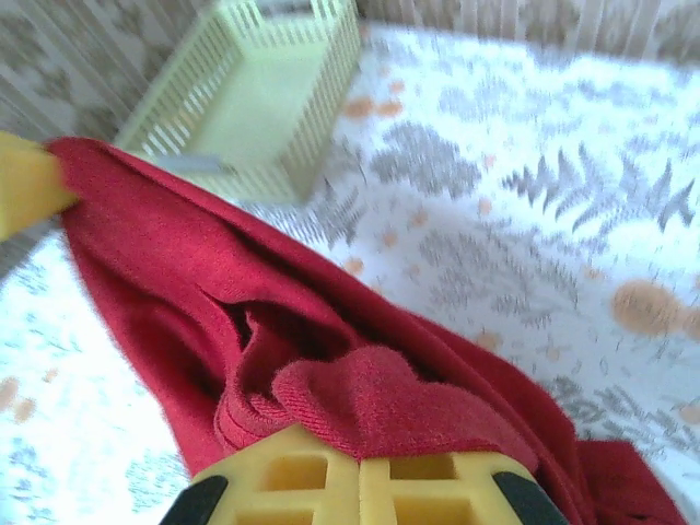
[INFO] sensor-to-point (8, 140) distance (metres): 0.15
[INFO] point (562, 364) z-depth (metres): 0.32
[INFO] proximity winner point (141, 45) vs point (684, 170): point (684, 170)
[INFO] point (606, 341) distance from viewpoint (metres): 0.32
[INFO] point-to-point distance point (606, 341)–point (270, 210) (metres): 0.34
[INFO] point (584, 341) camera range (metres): 0.32
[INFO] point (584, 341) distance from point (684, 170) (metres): 0.19
